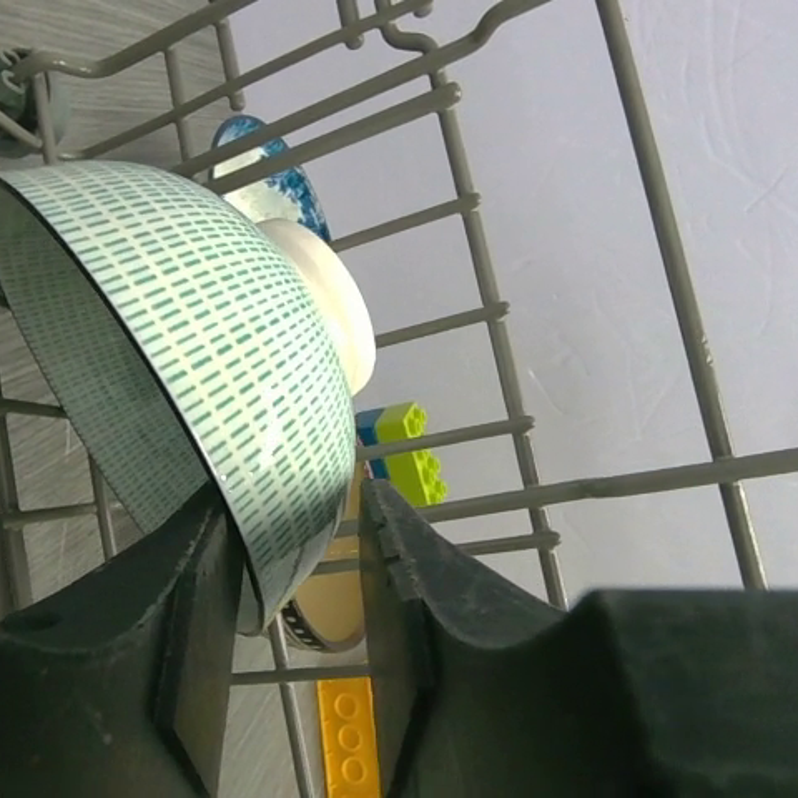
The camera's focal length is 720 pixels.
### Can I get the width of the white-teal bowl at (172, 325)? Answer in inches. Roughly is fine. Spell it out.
four inches

